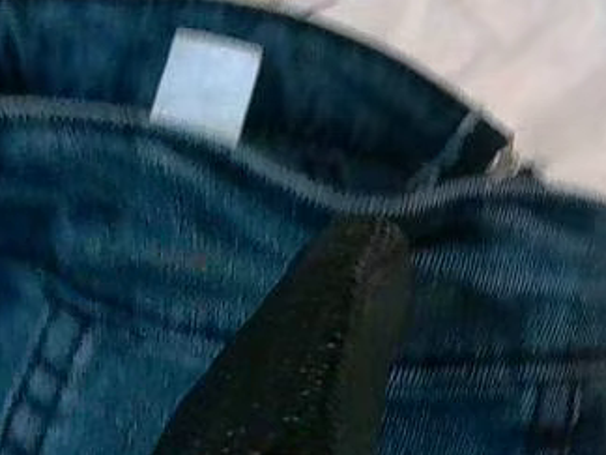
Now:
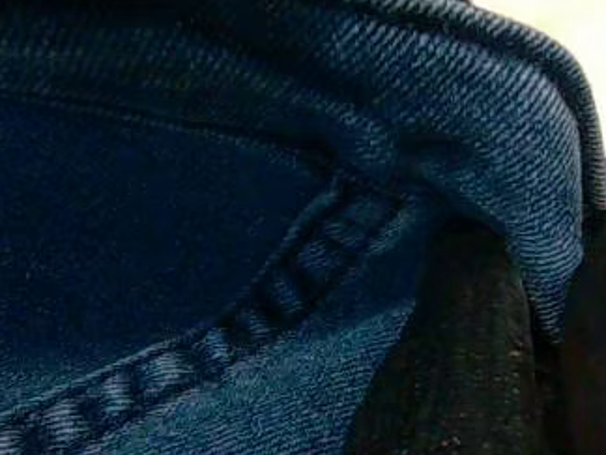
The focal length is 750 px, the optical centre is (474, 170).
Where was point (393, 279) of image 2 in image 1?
hidden
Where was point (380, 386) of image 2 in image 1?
on the gripper
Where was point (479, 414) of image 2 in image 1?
on the gripper
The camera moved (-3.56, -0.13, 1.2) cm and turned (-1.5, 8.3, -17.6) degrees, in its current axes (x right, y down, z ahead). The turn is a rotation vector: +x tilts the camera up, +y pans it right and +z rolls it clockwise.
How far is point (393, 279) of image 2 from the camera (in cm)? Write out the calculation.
Same point in image 1: hidden, so can't triangulate
Depth by eye: about 9.7 cm
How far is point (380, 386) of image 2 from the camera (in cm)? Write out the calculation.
Same point in image 1: it moves with the camera, so can't triangulate
Depth by eye: about 6.8 cm
